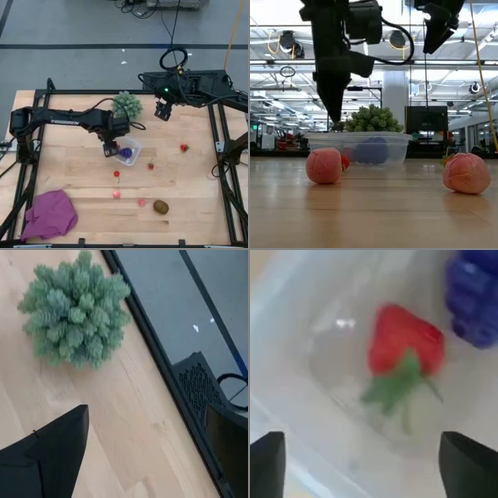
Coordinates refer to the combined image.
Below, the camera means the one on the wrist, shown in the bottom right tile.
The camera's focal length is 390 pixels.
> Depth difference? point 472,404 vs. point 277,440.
about 9.3 centimeters
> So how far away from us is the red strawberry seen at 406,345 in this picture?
about 15.9 centimeters
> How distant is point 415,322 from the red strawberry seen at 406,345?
about 1.0 centimeters
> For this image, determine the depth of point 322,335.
about 18.2 centimeters
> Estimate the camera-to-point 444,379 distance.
about 18.7 centimeters
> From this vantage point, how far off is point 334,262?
about 17.6 centimeters
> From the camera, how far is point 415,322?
about 16.1 centimeters
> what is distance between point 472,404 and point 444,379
about 1.8 centimeters
